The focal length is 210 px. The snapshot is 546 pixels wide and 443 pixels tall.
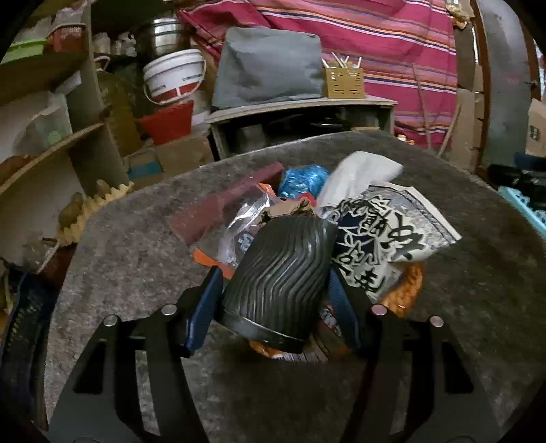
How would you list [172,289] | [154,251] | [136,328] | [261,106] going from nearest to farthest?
[136,328] → [172,289] → [154,251] → [261,106]

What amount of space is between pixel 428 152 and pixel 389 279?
391mm

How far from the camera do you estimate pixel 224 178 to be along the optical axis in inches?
13.79

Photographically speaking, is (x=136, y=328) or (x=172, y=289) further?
(x=172, y=289)

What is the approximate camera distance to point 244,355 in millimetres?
129

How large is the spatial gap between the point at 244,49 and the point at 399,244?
88.1 cm

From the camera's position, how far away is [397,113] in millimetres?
1073

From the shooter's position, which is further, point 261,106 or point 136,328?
point 261,106

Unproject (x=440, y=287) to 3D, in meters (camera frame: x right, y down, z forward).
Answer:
(0.147, 0.062, 0.135)

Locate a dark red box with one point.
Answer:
[221,200]

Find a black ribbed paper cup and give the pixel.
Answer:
(283, 272)

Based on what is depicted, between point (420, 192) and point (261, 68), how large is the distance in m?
0.75

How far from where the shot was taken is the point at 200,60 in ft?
2.40

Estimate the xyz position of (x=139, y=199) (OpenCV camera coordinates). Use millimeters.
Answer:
(-254, -33, 341)

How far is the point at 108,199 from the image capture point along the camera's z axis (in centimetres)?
57.0

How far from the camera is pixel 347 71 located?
2.108 ft

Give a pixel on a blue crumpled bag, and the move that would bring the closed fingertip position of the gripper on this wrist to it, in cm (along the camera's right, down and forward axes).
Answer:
(302, 181), offset (3.4, -7.7, 11.2)

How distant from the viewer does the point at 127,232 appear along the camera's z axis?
27.0cm

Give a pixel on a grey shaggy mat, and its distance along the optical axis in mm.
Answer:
(136,258), 224 mm

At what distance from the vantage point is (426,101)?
101.0 cm

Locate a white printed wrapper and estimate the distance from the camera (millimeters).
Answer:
(385, 239), 102 millimeters

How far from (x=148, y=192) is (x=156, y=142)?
0.45 m
